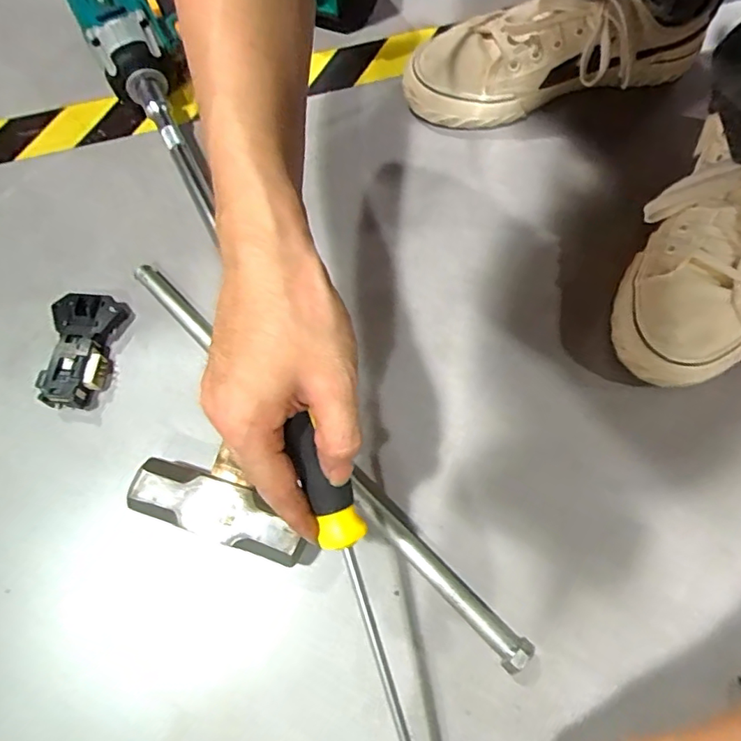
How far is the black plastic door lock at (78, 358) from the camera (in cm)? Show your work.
Edge pixels: (96, 294), (72, 409)
Physical size: about 8.5 cm
Size in the image = sqrt((96 - 72)^2 + (409 - 294)^2) = 117 px
Focal length: about 530 px
Distance = focal length * physical size / size in the image = 530 * 8.5 / 117 = 38.5 cm
